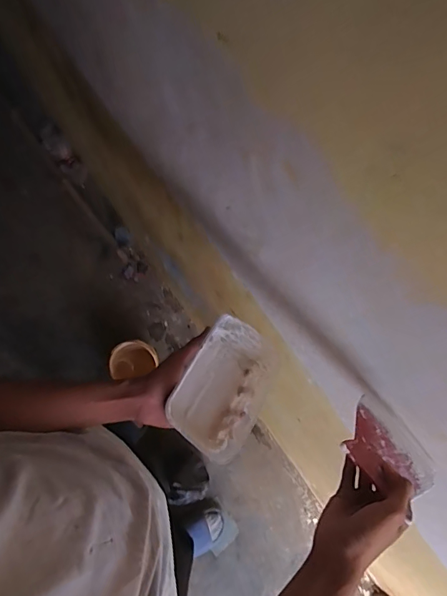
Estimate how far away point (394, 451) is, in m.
0.49
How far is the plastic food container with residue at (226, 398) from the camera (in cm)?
56.7
